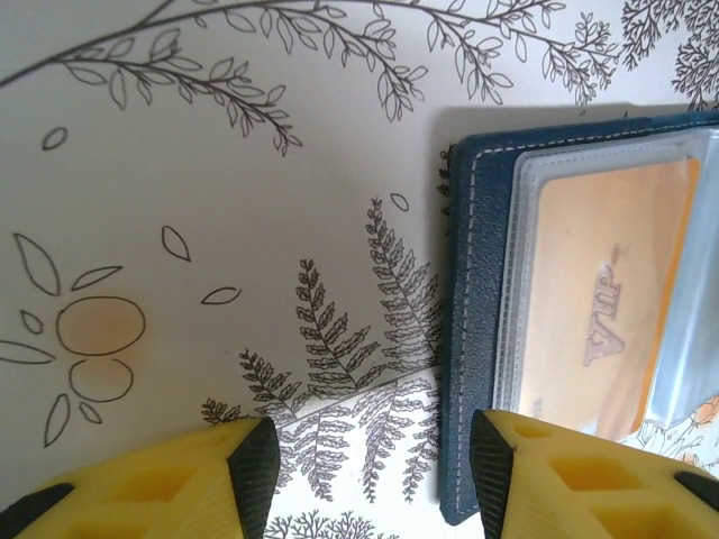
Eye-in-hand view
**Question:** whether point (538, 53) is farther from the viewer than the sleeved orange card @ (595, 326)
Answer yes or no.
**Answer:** no

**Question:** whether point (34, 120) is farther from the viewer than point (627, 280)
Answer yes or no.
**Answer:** no

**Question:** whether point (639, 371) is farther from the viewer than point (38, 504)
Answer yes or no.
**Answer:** yes

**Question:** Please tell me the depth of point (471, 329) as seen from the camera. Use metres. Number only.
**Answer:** 0.101

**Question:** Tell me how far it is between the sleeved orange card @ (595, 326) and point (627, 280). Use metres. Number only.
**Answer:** 0.015

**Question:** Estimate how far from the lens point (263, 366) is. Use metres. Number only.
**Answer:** 0.087

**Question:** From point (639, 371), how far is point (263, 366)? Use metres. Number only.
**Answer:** 0.118

